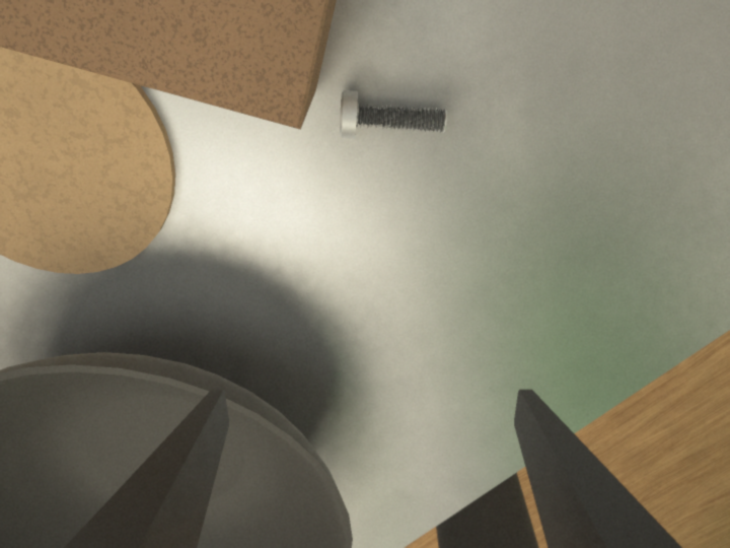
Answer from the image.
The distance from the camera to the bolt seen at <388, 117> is 7 in.
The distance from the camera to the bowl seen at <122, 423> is 10 in.
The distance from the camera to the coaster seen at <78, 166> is 7 in.
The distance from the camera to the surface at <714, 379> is 44 in.
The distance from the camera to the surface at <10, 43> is 5 in.
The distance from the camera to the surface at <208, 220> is 8 in.
